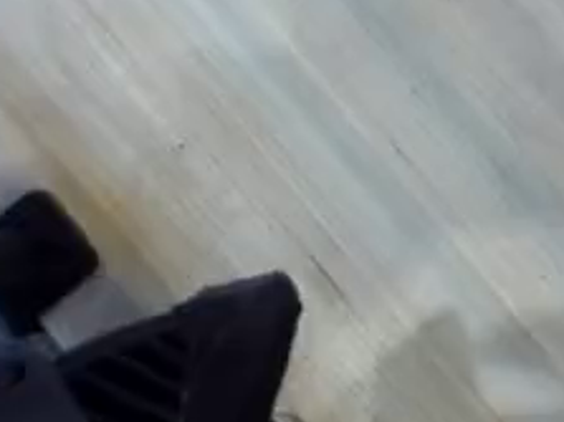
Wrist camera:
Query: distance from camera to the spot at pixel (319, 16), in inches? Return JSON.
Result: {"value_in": 16.7}
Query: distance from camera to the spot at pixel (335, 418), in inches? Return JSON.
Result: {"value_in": 16.5}
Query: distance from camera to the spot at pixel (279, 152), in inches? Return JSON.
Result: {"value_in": 16.9}
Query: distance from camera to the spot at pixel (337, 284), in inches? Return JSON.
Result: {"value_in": 16.5}
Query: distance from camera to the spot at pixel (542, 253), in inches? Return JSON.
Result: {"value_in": 15.6}
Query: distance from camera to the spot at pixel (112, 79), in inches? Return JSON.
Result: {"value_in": 17.7}
